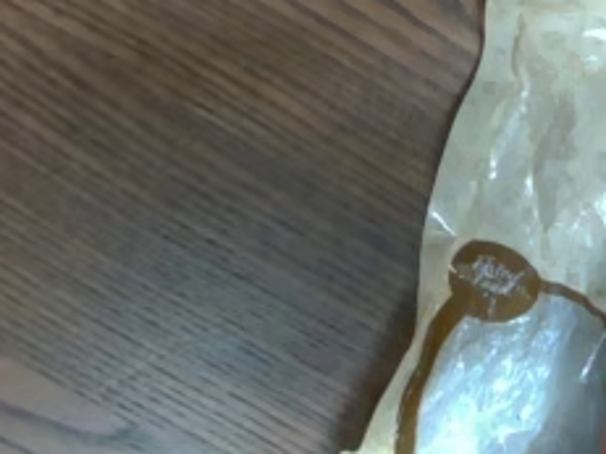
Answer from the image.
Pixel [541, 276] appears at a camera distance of 21 cm.
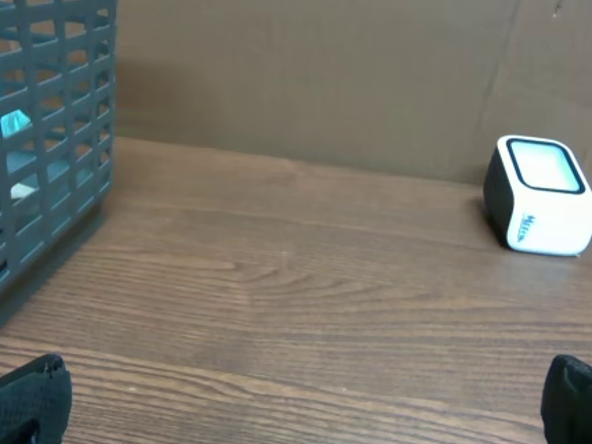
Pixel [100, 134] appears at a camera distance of 39 cm.
